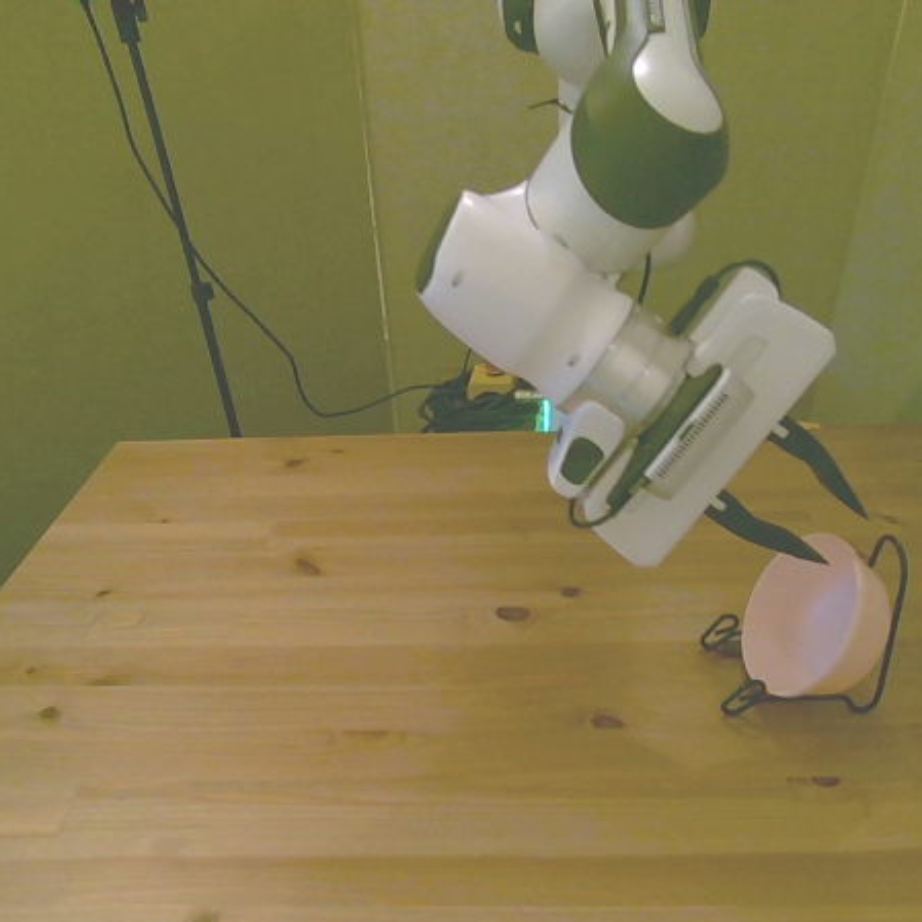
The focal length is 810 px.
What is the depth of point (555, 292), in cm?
49.4
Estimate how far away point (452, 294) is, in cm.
50.0
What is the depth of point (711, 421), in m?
0.53
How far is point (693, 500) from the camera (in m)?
0.55
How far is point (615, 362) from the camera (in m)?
0.50
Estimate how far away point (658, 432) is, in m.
0.53
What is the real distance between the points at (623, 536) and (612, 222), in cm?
20.5
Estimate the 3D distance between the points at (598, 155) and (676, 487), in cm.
21.6
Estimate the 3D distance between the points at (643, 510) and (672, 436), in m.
0.05
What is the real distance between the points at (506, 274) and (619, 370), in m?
0.09
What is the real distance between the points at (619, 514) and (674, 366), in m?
0.11
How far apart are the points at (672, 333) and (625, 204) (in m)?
0.09
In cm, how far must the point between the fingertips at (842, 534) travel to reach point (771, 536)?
5.3
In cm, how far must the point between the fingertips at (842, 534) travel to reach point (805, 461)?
6.7
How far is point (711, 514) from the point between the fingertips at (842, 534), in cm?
9.6
